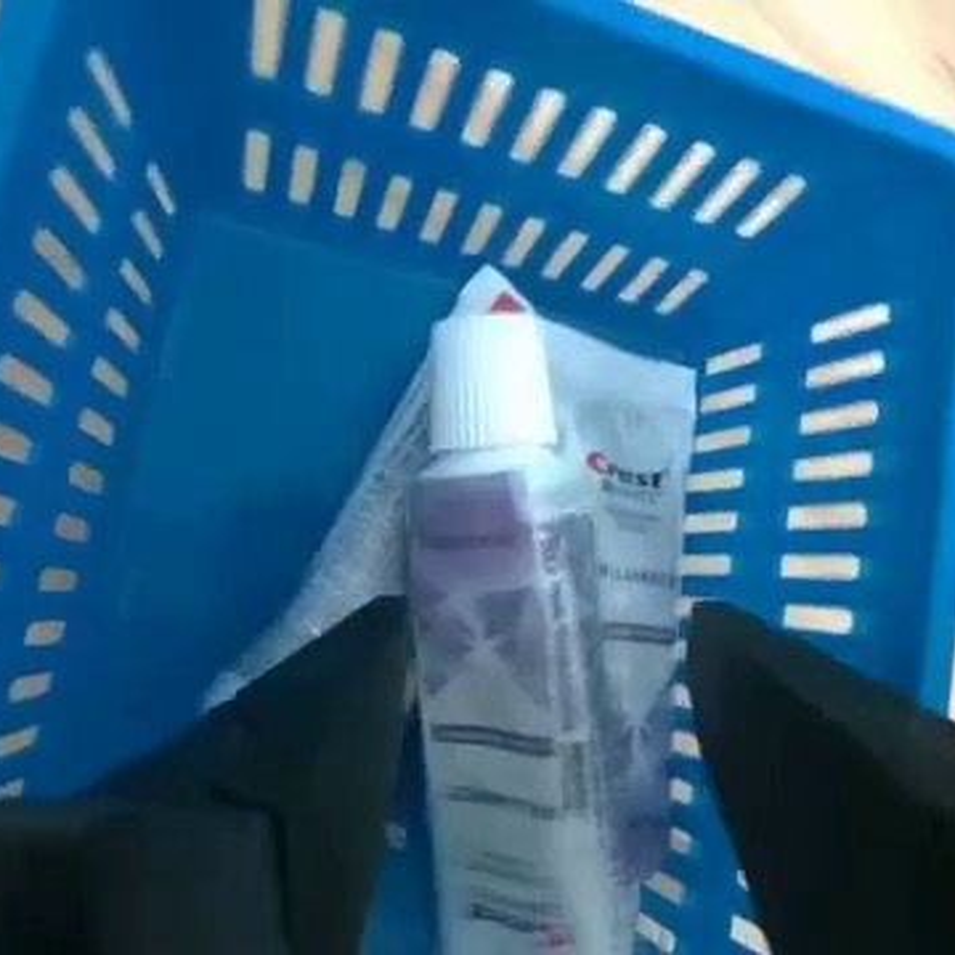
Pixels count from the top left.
Prompt: How far forward, along the gripper's axis, is the toothpaste tube at x=505, y=667 from the tips of the jaws? Report lengths in cm.
Response: 0.9

Prompt: What's the image-vertical offset of the toothpaste tube at x=505, y=667 from the gripper's line in the wrist camera? Report lengths in cm. Use signs: + is down.
Response: +1.1

